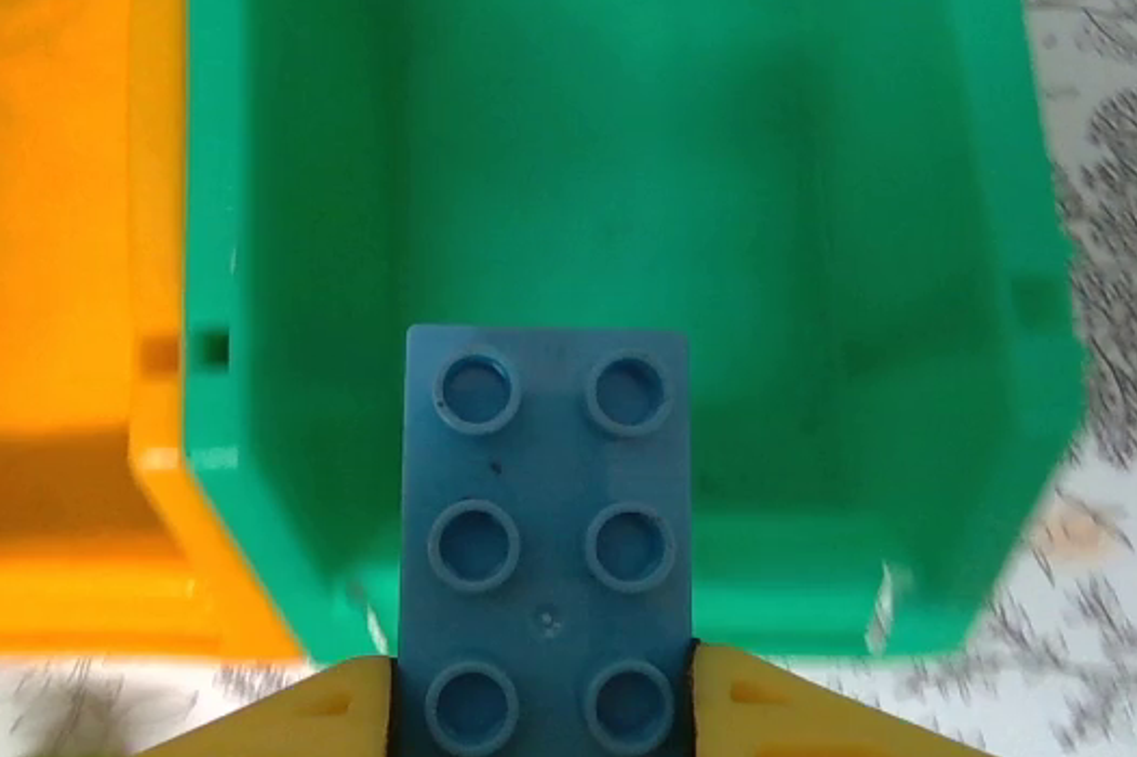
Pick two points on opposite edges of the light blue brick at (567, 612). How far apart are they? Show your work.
Real size ~ 2.8 cm
Edge pixels: (400, 612), (688, 612)
Size in pixels = 688 - 400 = 288 px
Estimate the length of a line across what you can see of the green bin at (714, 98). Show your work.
Real size ~ 12.0 cm
Edge pixels: (189, 260), (1064, 260)
Size in pixels = 1064 - 189 = 875 px
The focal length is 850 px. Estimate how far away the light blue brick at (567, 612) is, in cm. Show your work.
Depth = focal length * real size / size in pixels = 850 * 2.8 / 288 = 8.3 cm
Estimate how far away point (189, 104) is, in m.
0.127
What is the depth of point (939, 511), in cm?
13.2
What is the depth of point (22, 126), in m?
0.220
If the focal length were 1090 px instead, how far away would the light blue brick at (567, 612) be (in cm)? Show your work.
Depth = focal length * real size / size in pixels = 1090 * 2.8 / 288 = 10.6 cm
